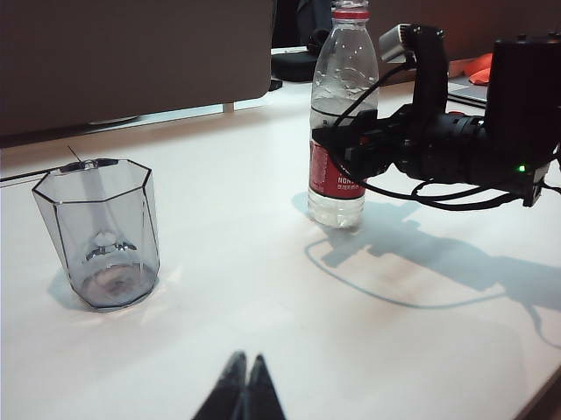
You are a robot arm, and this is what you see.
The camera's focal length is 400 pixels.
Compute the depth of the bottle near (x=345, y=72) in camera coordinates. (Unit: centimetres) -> Estimated at 36.0 cm.
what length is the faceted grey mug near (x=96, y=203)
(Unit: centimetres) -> Somewhere around 12.3 cm.
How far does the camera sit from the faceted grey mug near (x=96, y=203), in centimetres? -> 27.1 cm from the camera.
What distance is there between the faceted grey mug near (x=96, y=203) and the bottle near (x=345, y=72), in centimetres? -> Around 23.6 cm.
